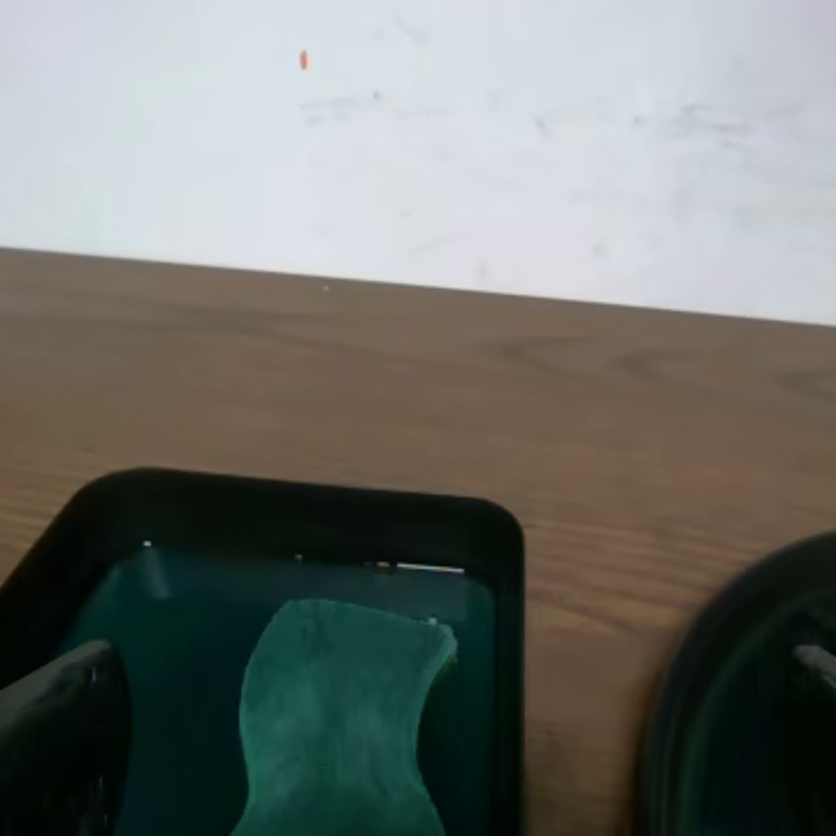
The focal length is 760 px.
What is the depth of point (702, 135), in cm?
54.7
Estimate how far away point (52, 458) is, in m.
0.40
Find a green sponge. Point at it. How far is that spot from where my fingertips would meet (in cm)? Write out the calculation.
Where the fingertips would meet: pixel (447, 686), depth ≈ 9.5 cm
Green sponge: pixel (347, 662), depth ≈ 25.7 cm
Ahead = object depth - fingertip depth = 25.7 - 9.5 = 16.2 cm
Right of the fingertips ≈ -3.6 cm
Down from the fingertips ≈ 4.9 cm
Distance = √(ahead² + right² + down²) = √(16.2² + (-3.6)² + 4.9²) = 17.3 cm
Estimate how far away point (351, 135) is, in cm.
56.9
